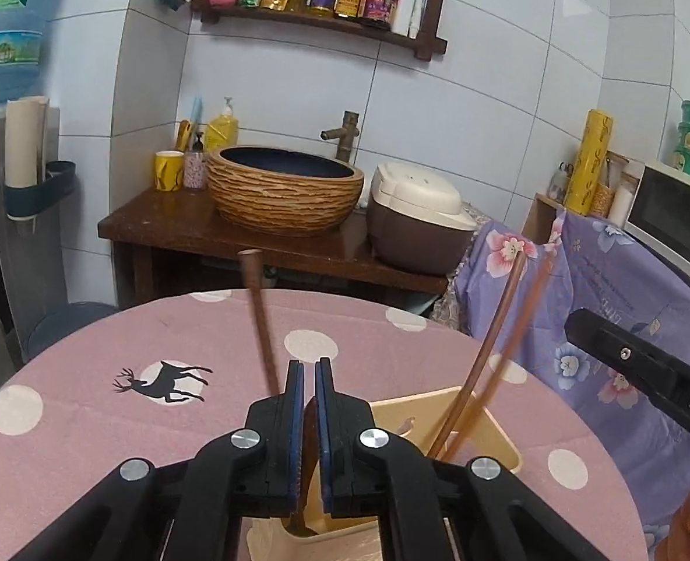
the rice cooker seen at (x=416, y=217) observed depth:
26 inches
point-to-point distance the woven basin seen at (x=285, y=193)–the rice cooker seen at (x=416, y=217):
10 inches
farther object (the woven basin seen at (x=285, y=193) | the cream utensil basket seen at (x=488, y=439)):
The woven basin
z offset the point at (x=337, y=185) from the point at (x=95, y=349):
15 inches
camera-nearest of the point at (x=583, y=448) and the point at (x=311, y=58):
The point at (x=583, y=448)
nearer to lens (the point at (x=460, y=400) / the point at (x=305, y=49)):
The point at (x=460, y=400)
